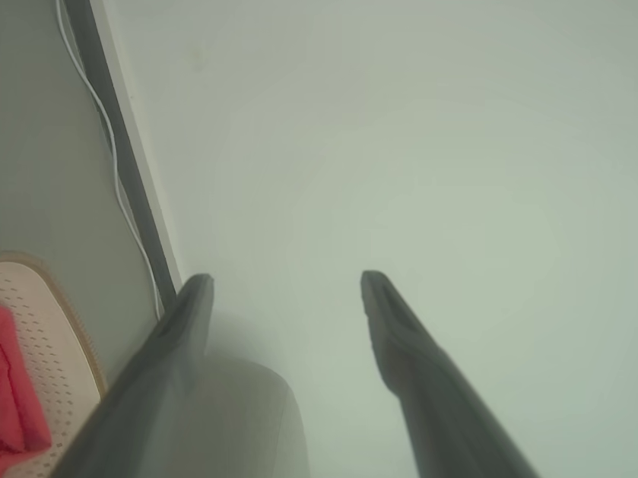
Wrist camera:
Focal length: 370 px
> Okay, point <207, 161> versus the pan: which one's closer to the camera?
There isn't a pan in this view.
> How much is the distance from point <11, 271> to point <475, 365>?
86.0 centimetres
> Is point <379, 423> nearer to the camera than point <205, 451>, or the other way round?
point <205, 451>
> Locate the basket with one point.
<58, 345>
